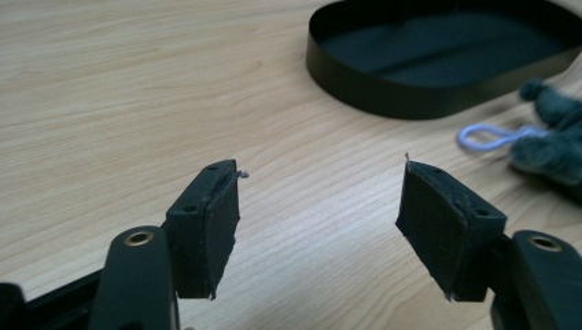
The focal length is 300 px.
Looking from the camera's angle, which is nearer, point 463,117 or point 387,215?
point 387,215

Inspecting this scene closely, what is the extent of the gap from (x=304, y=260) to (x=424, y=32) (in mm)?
289

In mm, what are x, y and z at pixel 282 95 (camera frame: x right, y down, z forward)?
(-7, -54, 233)

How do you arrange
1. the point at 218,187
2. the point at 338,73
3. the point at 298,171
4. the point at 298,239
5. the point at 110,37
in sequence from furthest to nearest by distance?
the point at 110,37
the point at 338,73
the point at 298,171
the point at 298,239
the point at 218,187

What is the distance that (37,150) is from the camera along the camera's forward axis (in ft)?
0.60

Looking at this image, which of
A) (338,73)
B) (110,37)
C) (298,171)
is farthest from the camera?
(110,37)

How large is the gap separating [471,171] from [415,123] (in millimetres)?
51

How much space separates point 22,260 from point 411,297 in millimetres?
181

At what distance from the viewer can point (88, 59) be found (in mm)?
252

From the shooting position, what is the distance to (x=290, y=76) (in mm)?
252

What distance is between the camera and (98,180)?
0.17m

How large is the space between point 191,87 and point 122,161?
8.3 cm

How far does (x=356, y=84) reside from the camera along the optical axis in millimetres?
214

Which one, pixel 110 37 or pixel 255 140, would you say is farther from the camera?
pixel 110 37

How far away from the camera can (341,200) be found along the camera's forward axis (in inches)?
6.72

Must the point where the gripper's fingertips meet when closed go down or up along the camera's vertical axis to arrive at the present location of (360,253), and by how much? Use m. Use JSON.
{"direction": "down", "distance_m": 0.037}

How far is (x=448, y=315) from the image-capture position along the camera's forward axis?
0.436ft

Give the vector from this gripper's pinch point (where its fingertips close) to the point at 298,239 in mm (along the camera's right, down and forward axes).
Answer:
(-6, 31, 39)

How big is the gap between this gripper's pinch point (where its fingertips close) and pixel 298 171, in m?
0.07

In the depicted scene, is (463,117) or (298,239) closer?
(298,239)

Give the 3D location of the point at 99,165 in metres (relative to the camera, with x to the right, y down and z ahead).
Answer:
(-0.114, 0.000, 0.177)

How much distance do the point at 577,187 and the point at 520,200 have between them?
2.7cm

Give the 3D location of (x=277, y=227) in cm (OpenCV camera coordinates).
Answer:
(-0.7, 3.3, 15.7)

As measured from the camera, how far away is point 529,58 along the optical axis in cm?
29.2

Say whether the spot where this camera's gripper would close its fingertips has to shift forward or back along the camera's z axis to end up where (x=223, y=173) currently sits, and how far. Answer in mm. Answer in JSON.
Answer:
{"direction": "back", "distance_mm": 25}

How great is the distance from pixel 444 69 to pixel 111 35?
1.026 feet

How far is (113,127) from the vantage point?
19.9 centimetres
